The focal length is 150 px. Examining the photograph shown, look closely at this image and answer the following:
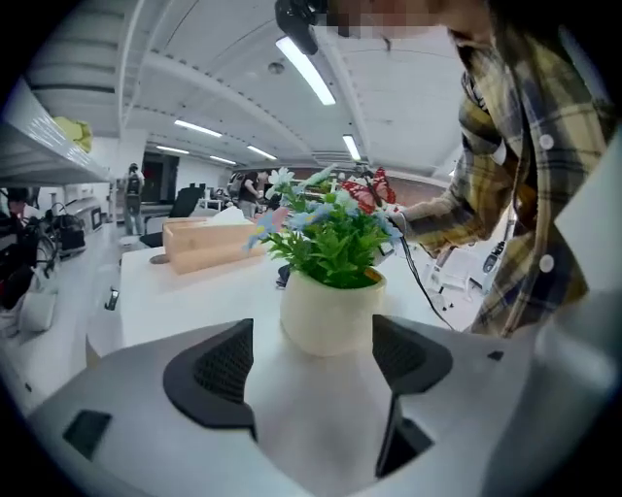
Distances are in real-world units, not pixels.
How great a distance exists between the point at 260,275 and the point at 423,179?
5238 millimetres

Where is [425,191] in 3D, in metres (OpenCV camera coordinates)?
(3.507, -1.785, 3.808)

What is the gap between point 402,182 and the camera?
156.93 inches

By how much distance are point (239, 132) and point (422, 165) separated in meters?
5.363

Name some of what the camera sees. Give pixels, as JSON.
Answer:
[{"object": "cream flower pot", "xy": [332, 314]}]

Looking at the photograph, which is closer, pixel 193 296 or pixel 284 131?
pixel 193 296

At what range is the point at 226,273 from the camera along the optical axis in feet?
0.794

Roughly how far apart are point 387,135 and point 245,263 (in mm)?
3821

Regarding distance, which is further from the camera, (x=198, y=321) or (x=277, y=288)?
(x=277, y=288)

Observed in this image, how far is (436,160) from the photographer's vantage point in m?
2.777

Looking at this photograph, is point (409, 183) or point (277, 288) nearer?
point (277, 288)

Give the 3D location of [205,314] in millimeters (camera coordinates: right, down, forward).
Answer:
(-128, 80, 143)

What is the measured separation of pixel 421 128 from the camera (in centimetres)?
192.4

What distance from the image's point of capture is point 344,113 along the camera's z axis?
2.177 meters

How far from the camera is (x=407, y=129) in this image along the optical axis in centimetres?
211.7

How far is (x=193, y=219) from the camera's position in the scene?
11.09 inches

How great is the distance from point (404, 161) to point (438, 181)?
4.076ft

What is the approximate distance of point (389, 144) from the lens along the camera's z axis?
2.899 meters
